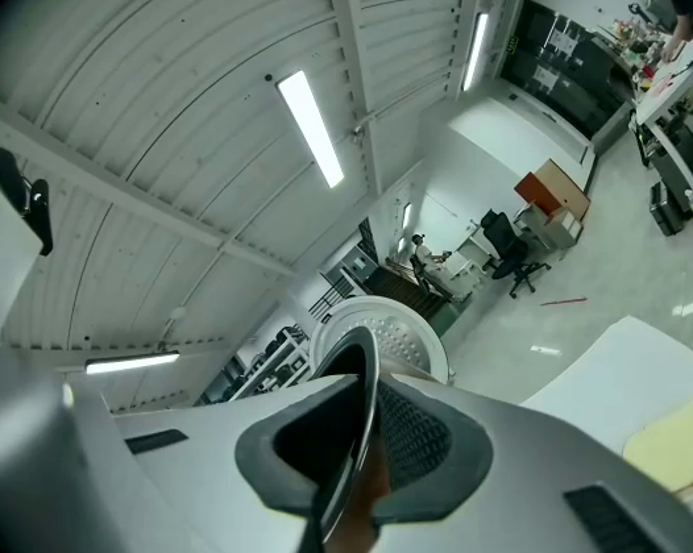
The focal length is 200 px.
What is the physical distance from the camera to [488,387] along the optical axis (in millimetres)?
1390

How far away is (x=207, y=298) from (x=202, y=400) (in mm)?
3634

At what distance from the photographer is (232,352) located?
3525 mm

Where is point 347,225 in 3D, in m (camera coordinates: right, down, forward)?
(0.003, -0.882, 3.391)

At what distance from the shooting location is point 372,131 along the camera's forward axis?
6.576 ft

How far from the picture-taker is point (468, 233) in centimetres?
373.2

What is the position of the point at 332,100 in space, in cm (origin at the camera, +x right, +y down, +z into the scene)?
(-17.9, -172.9, 158.3)

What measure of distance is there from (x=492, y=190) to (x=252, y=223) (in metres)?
3.517

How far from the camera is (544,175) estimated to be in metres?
1.690

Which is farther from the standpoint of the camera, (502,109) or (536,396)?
(502,109)

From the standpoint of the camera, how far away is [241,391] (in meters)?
2.829

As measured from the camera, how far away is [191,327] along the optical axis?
2540 mm

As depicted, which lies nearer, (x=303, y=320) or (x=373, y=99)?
(x=373, y=99)

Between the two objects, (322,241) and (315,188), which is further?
(322,241)

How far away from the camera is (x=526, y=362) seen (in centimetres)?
118.7

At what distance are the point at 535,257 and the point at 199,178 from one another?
399.7cm

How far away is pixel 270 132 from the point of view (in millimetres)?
1489

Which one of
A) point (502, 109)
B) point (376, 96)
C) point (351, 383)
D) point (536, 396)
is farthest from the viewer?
point (502, 109)

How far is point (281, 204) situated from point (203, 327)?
7.390 feet

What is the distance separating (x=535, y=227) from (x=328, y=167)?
272.7 cm

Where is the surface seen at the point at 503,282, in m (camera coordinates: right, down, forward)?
(2.492, 0.099, 2.587)

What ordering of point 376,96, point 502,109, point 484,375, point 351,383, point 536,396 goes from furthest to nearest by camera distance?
point 502,109
point 376,96
point 484,375
point 536,396
point 351,383

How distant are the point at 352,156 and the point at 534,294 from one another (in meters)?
2.902
